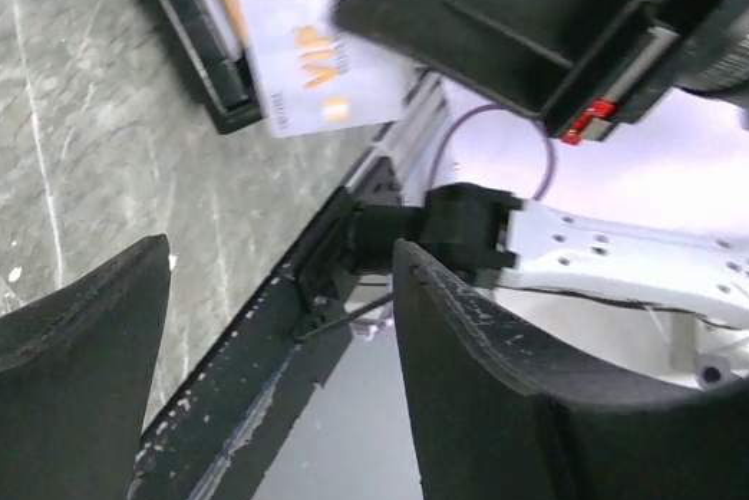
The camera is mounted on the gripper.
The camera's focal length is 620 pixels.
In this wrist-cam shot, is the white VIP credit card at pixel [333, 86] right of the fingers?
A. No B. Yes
B
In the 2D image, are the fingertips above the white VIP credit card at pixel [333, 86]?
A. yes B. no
B
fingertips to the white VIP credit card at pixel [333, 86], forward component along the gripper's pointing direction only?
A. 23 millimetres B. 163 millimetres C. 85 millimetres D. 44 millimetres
C
